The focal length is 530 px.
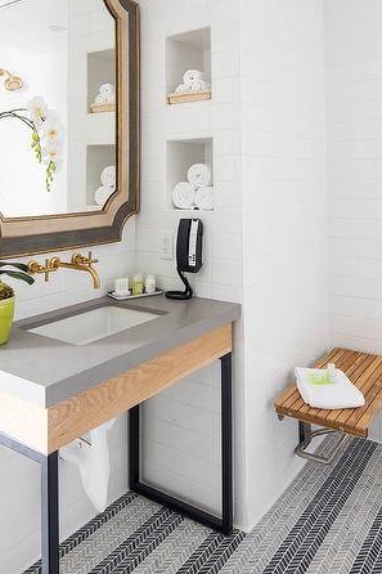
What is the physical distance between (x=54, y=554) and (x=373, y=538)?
129 cm

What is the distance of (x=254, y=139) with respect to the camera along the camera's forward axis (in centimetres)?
207

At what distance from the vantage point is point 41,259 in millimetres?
1997

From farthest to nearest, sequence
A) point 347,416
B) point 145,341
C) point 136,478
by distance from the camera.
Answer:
point 136,478 → point 347,416 → point 145,341

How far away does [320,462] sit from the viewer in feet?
7.21

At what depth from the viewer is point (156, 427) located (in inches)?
94.6

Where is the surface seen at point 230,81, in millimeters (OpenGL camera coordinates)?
(152, 775, -1991)

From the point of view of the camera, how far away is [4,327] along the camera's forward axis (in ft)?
5.31

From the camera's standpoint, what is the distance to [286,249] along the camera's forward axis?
2.37 metres

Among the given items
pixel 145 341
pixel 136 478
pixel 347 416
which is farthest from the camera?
pixel 136 478

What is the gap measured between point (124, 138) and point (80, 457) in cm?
125

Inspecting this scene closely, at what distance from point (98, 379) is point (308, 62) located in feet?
6.13

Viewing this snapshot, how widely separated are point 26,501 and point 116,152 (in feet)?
4.52

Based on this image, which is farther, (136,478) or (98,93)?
(136,478)

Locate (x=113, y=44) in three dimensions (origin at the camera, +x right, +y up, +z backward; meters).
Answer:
(-0.31, 0.98, -2.15)

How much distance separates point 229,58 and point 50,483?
1569mm

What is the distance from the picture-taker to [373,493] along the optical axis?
92.7 inches

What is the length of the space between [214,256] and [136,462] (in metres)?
1.03

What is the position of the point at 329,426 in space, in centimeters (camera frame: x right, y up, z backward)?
(54, -54, -204)

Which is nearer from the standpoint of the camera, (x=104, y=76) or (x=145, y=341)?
(x=145, y=341)

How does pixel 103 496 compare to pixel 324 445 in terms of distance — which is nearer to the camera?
pixel 103 496

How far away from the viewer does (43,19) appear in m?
1.88

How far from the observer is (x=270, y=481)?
2310mm
